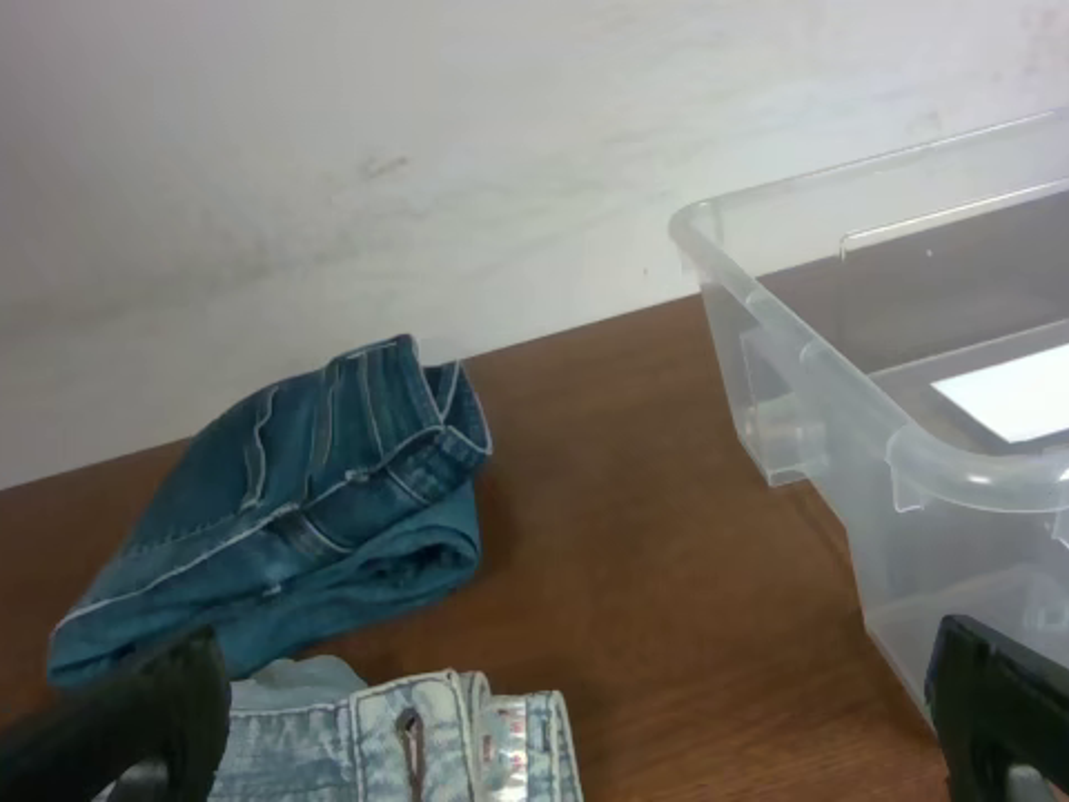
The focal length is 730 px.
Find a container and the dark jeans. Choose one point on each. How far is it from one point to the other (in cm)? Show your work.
Container: pixel (905, 268), depth ≈ 41.6 cm
Dark jeans: pixel (306, 533), depth ≈ 35.5 cm
Offset across the image ≈ 35.2 cm
Depth offset = 41.6 - 35.5 = 6.1 cm
Total distance = √(offset across the image² + depth offset²) = √(35.2² + 6.1²) = 35.7 cm
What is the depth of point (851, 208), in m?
0.391
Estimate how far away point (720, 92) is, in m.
0.569
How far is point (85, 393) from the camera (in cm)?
59.1
